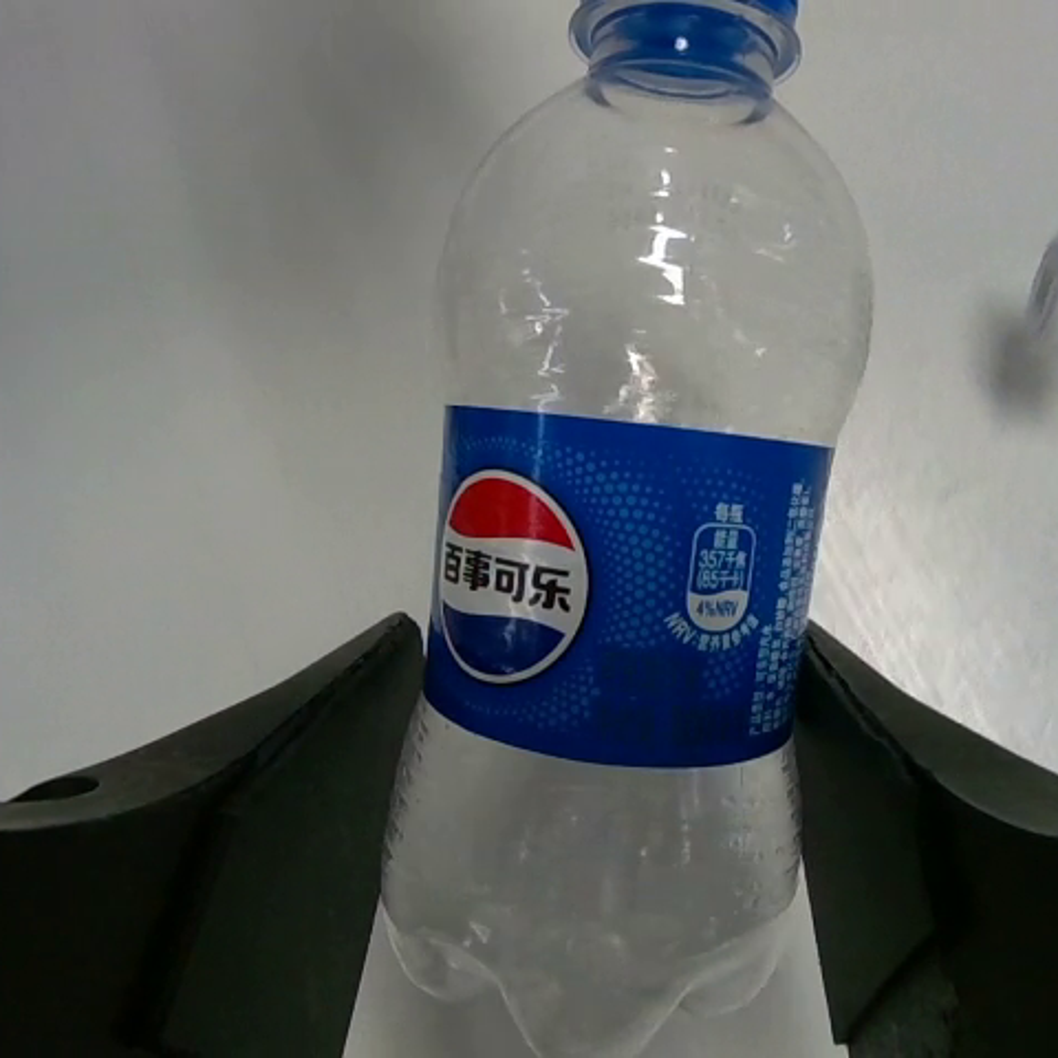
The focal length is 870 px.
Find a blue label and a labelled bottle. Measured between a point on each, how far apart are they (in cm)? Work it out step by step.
Blue label: at (624, 563), depth ≈ 9.9 cm
Labelled bottle: at (653, 292), depth ≈ 10.3 cm
Offset across the image ≈ 3.2 cm
Depth offset = 10.3 - 9.9 = 0.4 cm
Total distance = sqrt(offset across the image^2 + depth offset^2) = sqrt(3.2^2 + 0.4^2) = 3.2 cm
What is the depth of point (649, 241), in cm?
10.4
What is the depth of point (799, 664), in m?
0.129
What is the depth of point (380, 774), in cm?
12.4
